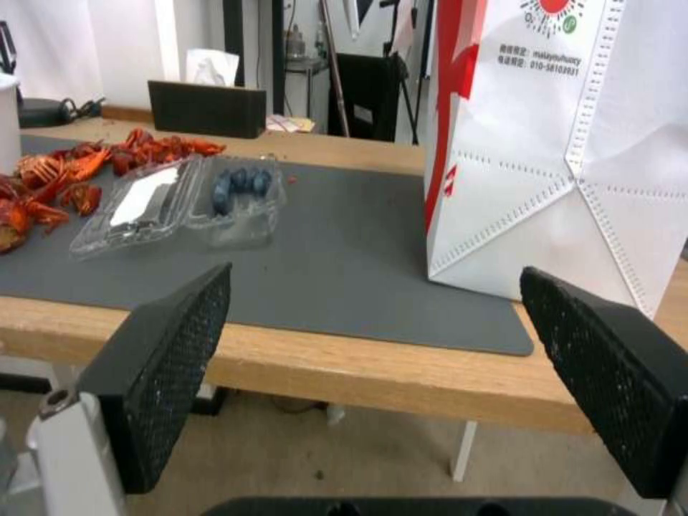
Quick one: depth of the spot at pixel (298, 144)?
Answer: Its depth is about 761mm.
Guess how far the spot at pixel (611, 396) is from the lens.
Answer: The depth is 81mm.
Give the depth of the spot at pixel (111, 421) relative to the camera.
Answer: About 67mm from the camera.
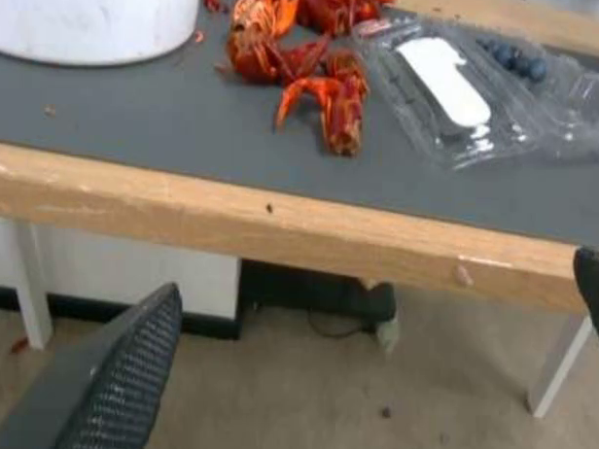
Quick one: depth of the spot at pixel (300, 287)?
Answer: Its depth is about 1324mm.
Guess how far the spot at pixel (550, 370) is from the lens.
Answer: The depth is 1176mm.
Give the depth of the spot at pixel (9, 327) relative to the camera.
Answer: About 1205mm from the camera.
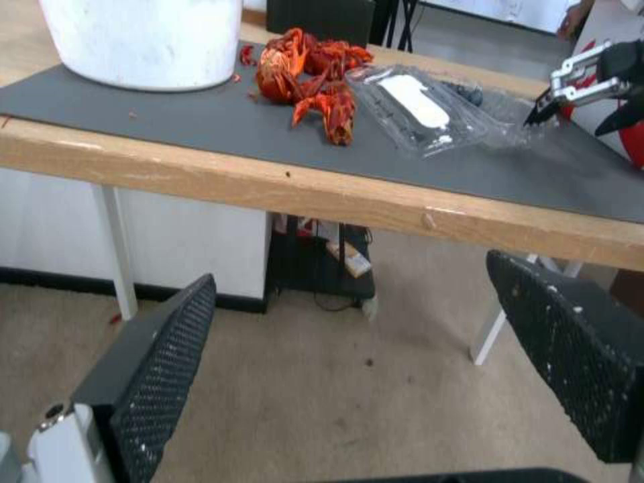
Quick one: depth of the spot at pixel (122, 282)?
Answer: Its depth is about 1056mm.
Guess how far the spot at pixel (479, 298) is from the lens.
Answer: The depth is 1511mm.
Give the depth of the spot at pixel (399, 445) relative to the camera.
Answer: About 983mm from the camera.
